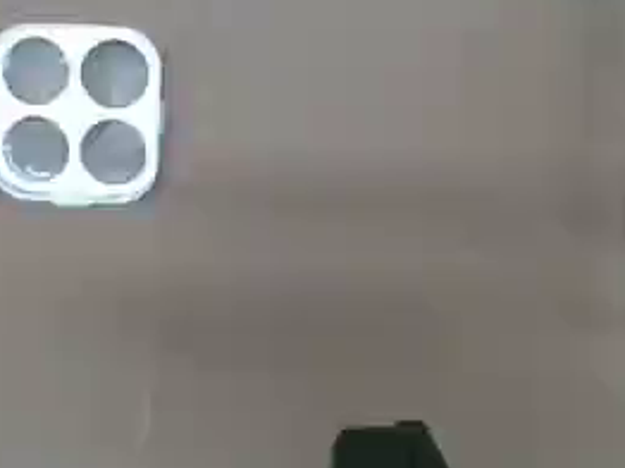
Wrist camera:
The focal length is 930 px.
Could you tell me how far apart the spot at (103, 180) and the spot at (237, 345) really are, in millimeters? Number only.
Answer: 138
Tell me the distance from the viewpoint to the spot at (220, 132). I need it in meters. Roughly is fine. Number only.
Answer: 0.56
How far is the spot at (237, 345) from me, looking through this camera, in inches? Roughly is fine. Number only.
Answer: 24
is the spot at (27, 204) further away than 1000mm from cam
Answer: No.
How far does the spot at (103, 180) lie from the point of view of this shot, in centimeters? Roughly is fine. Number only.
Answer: 55
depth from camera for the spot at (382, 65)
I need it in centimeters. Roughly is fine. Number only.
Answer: 56
